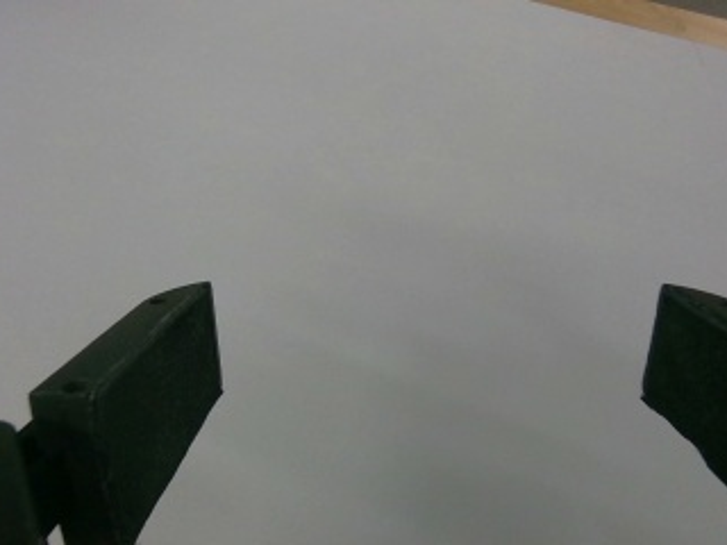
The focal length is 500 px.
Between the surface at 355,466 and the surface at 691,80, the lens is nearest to the surface at 355,466.
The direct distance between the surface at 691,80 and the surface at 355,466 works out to 0.28 meters.
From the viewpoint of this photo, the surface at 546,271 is 0.18 meters away.
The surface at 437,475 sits 0.14 meters from the camera.
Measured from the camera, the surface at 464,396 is 0.15 meters away.
